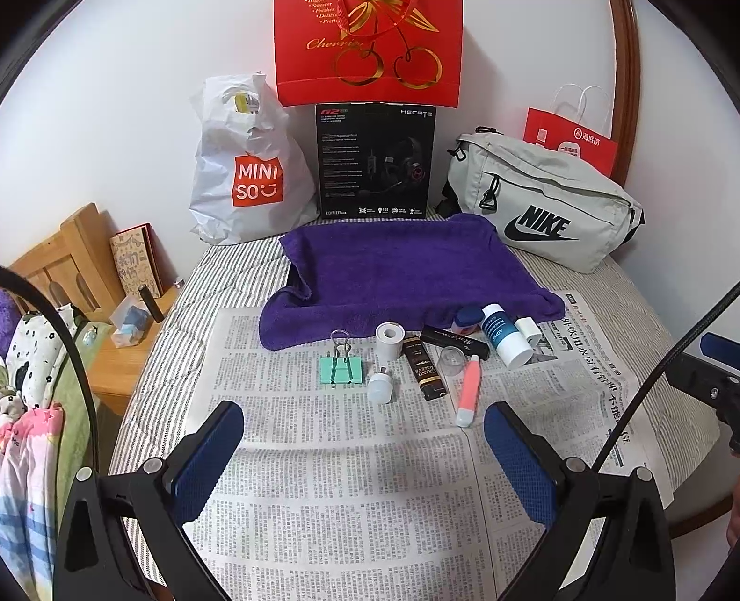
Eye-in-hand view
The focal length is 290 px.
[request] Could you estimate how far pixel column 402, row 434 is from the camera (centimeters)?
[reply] 23.2 centimeters.
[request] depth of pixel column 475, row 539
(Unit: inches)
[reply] 6.1 inches.
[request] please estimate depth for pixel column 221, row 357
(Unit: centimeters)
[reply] 29.6 centimeters.
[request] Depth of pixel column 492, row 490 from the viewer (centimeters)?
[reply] 18.5 centimeters.
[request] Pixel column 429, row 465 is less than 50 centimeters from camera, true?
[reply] Yes.
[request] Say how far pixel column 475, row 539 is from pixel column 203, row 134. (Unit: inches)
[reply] 23.6 inches.
